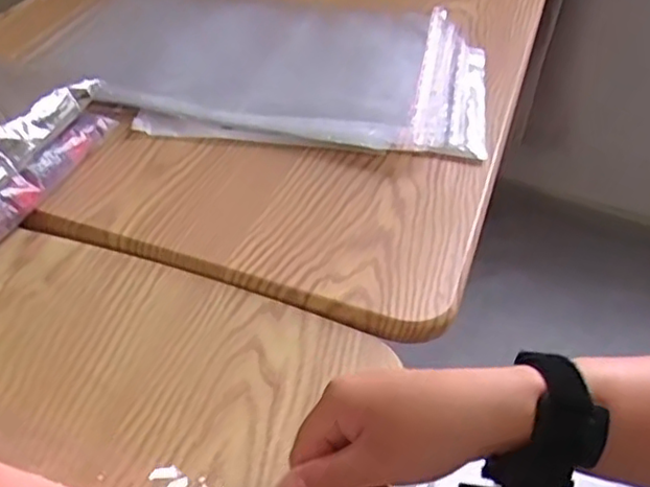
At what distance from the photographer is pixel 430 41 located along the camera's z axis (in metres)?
0.78

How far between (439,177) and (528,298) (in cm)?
102.7

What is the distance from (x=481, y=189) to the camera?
60.1 cm

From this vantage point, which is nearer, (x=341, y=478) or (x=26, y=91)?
(x=341, y=478)

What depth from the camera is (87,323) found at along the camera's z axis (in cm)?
46.8

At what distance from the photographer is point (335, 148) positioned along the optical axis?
63.0 centimetres

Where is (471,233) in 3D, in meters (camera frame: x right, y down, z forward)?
(0.118, -0.008, 0.562)

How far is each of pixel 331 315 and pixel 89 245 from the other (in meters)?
0.20

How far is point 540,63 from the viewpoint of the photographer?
1437 mm

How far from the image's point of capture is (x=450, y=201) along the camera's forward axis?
0.59 metres

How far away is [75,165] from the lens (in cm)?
57.1

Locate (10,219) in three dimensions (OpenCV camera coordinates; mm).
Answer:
(-231, -17, 503)

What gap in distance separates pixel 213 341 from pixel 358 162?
0.24 meters

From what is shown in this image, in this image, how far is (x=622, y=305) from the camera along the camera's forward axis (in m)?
1.69

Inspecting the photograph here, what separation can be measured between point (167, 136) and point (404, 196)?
222 millimetres

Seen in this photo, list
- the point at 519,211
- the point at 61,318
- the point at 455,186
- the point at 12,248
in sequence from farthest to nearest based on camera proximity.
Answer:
the point at 519,211 → the point at 455,186 → the point at 12,248 → the point at 61,318

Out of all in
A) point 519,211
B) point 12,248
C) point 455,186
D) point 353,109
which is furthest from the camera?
point 519,211

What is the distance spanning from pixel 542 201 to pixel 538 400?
1.35 m

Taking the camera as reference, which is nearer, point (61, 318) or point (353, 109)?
point (61, 318)

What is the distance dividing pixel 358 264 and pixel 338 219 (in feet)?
0.17

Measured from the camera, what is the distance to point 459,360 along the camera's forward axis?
5.163 feet

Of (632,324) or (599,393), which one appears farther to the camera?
(632,324)

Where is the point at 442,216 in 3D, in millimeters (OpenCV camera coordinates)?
(98, -22, 580)
